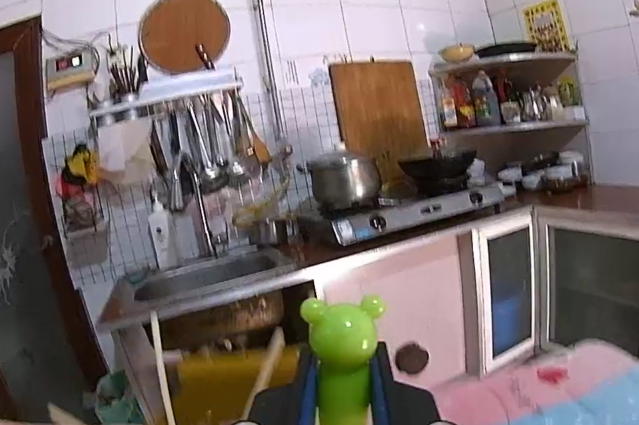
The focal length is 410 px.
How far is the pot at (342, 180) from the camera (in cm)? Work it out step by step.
True size: about 23.7 cm
Opposite edges: (310, 187), (379, 174)
Size in the image = sqrt((379 - 310)^2 + (187 - 174)^2) = 70 px
Distance = focal length * true size / size in the image = 410 * 23.7 / 70 = 138.8 cm
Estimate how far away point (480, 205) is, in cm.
144.5
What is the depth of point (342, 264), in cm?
117.1
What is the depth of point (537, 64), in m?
1.678
